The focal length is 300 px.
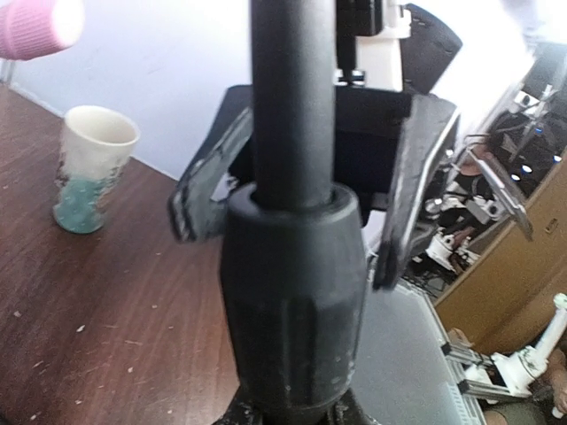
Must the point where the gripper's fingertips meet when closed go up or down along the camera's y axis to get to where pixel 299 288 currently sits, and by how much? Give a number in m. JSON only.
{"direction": "up", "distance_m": 0.043}

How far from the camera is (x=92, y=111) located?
29.1cm

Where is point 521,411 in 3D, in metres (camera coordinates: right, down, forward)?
(0.657, 0.542, 0.555)

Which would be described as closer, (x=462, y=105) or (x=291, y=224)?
(x=291, y=224)

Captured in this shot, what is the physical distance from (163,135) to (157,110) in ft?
0.185

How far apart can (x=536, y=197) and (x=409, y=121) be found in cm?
295.7

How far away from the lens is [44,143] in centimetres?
37.7

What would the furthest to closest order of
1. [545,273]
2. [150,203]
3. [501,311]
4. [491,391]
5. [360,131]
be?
[501,311] > [545,273] > [491,391] > [150,203] > [360,131]

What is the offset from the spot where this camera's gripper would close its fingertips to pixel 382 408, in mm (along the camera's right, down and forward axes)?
(134, 225, 276)

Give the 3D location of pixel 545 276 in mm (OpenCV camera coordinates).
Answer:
(2166, 471, 1878)

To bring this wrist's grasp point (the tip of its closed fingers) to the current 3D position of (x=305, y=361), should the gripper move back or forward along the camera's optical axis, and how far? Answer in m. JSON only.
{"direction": "back", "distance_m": 0.045}

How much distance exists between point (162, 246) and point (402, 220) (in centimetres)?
38.3

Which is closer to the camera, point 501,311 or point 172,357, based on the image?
point 172,357

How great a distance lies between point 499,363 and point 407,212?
0.931 metres

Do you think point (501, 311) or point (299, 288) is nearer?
point (299, 288)

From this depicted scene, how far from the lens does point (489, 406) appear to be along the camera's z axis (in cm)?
55.1

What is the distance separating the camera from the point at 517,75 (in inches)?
19.33

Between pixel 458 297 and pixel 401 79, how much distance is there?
2.976 m

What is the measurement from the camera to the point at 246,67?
1.691 ft

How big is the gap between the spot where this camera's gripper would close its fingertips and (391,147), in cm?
10.5

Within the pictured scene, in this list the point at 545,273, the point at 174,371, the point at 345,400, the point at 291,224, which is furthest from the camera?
the point at 545,273

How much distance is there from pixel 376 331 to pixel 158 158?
0.571m

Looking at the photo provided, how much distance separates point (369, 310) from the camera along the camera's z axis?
579mm

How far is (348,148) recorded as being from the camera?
0.450 feet

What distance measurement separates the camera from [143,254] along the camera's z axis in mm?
360

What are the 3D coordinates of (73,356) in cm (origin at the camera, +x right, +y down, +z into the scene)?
(-20.2, 12.5, 20.5)

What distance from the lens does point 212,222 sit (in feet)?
0.328
